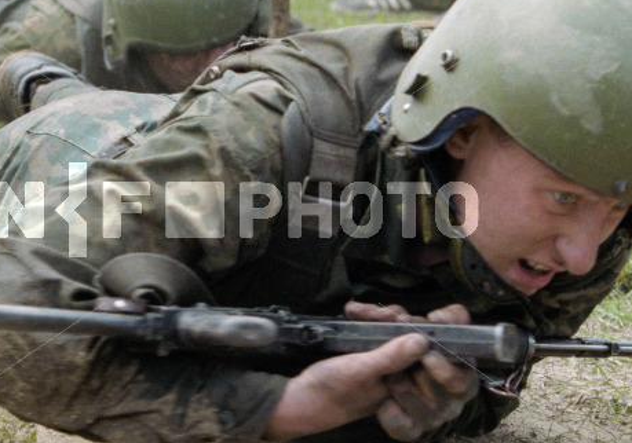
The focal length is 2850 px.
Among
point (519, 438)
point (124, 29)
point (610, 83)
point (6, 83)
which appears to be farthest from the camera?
point (124, 29)

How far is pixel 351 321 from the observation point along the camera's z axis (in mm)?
5539

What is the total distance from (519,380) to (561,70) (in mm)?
844

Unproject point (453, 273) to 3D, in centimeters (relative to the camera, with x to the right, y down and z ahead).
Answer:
(28, 10, 574)

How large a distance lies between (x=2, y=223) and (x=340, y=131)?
108cm

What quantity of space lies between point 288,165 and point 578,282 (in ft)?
2.65

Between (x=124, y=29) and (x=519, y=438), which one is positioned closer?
(x=519, y=438)

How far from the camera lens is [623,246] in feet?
19.5

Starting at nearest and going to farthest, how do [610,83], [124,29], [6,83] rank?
[610,83], [6,83], [124,29]

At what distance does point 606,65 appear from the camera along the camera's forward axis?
202 inches

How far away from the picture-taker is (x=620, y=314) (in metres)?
8.79

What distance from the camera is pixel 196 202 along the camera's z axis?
5.39m

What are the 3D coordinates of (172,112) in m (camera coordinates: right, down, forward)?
(-0.30, -0.23, 5.96)

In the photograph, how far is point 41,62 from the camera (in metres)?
9.43

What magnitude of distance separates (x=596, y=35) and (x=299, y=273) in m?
0.95

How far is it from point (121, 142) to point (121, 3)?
5294 mm

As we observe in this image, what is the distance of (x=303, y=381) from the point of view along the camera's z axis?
5.40 m

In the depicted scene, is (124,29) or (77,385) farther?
(124,29)

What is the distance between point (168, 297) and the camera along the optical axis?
17.1 ft

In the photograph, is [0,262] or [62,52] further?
[62,52]

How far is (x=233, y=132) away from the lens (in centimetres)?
549

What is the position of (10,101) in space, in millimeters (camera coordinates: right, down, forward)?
(-1023, -403, 9524)

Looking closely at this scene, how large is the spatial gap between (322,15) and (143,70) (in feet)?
18.2
